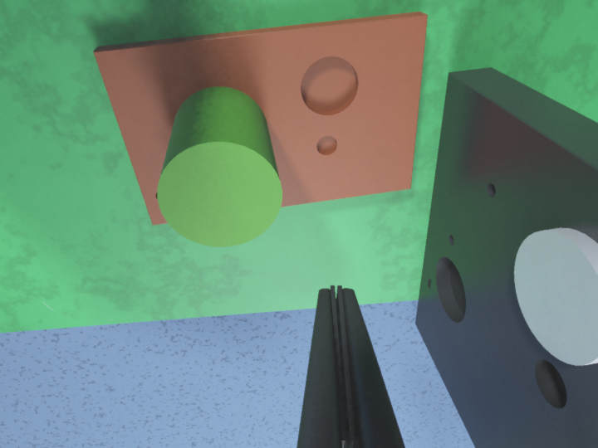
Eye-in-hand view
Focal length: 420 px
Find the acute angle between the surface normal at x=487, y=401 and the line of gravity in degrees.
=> 90
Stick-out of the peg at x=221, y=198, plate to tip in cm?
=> 6.7
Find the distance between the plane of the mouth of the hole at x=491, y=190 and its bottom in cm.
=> 0.4
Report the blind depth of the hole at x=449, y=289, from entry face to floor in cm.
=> 1.1
